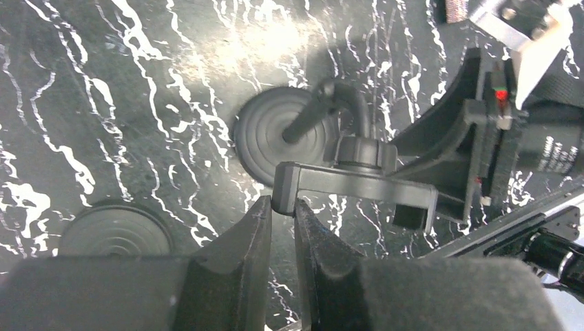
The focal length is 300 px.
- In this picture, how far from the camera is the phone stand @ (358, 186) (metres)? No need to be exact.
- 0.13 metres
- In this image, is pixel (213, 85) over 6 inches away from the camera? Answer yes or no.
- yes
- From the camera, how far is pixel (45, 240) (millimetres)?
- 305 millimetres
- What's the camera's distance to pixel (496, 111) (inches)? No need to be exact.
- 7 inches
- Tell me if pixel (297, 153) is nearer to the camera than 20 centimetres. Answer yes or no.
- no
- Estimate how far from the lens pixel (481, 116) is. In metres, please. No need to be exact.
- 0.18 metres
